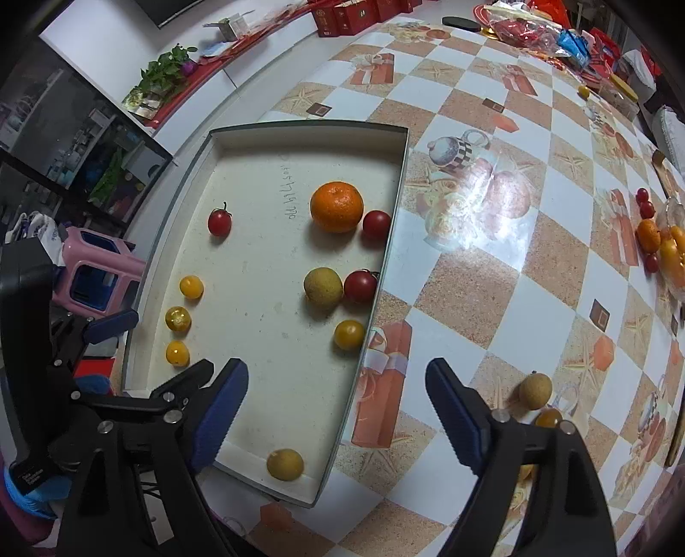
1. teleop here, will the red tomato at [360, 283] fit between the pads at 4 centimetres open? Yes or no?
Yes.
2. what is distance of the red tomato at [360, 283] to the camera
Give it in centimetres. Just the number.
17.0
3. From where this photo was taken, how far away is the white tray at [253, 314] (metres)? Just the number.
0.200
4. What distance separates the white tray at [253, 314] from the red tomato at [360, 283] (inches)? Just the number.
3.5
